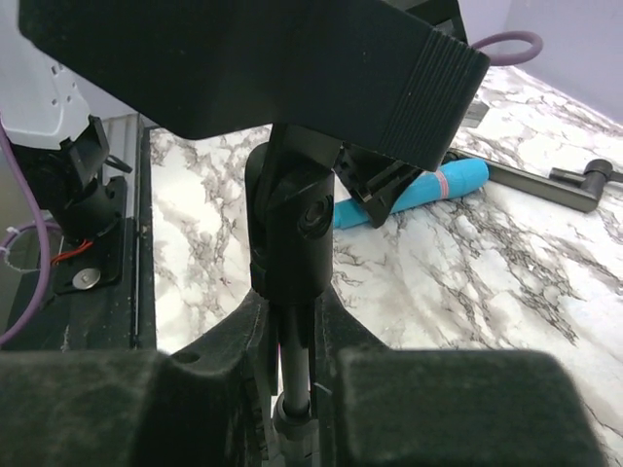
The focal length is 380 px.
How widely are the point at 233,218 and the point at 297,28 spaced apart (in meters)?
0.43

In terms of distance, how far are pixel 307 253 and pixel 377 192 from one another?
301mm

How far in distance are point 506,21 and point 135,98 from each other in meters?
0.92

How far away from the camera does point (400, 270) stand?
419mm

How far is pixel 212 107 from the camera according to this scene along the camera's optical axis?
6.9 cm

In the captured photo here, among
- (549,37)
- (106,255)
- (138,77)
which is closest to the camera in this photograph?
(138,77)

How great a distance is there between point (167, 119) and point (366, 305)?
13.58 inches

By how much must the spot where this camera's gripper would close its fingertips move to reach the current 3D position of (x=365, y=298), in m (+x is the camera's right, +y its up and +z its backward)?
(0.059, -0.045, -0.248)

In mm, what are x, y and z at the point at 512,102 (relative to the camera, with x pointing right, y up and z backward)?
(343, 232, -655)

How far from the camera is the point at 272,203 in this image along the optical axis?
87 millimetres

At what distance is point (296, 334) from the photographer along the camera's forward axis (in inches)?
4.41

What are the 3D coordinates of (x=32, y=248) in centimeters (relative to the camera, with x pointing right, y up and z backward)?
(-34.9, -1.5, -46.6)

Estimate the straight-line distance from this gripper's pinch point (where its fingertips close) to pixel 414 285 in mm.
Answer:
281

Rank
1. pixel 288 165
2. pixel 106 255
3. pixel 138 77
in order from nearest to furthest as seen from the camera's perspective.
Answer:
pixel 138 77
pixel 288 165
pixel 106 255

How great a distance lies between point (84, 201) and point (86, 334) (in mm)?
147

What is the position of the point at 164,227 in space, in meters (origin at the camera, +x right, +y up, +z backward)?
(-0.192, 0.012, -0.486)

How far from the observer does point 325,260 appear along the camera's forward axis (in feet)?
0.34

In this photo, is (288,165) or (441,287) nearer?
(288,165)

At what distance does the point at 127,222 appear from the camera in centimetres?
49.3

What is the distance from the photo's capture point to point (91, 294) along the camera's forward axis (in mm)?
415

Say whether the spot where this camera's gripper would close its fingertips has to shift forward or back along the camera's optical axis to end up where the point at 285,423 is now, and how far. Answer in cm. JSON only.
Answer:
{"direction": "back", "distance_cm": 2.3}

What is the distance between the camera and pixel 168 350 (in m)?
0.37

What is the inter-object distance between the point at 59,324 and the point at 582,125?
77.0 cm

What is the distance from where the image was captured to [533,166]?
0.53m

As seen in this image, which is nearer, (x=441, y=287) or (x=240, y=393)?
(x=240, y=393)

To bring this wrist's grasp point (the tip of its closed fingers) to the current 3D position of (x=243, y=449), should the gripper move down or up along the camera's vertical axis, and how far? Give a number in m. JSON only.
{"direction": "down", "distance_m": 0.020}

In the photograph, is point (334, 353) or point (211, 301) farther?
point (211, 301)
